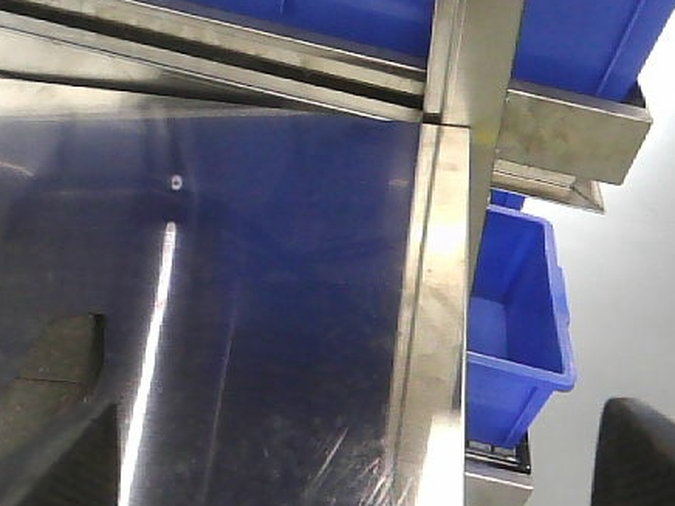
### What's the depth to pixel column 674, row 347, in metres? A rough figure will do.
1.51 metres

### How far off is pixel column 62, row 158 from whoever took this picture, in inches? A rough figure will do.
22 inches

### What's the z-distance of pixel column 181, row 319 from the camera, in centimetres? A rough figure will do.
45 centimetres

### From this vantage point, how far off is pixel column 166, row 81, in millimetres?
654 millimetres

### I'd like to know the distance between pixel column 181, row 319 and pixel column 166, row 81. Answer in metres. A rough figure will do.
0.28 metres

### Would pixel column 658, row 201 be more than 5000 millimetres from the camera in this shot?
No

